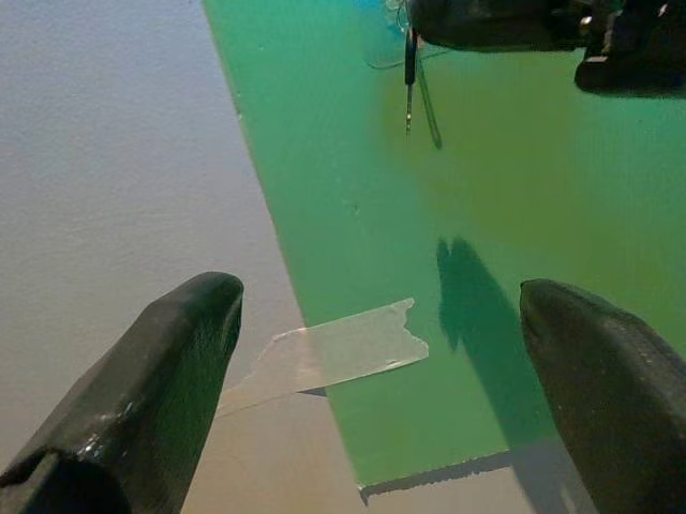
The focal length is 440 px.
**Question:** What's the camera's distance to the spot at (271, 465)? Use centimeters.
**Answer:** 32.7 cm.

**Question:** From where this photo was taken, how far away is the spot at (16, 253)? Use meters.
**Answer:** 0.256 m.

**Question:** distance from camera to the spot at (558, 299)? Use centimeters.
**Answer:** 8.4 cm.

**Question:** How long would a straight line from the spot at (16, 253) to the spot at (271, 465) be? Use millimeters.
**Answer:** 222 mm.

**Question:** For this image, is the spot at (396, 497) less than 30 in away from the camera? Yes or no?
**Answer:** Yes.

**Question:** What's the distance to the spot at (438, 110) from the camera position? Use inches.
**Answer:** 9.2 in.

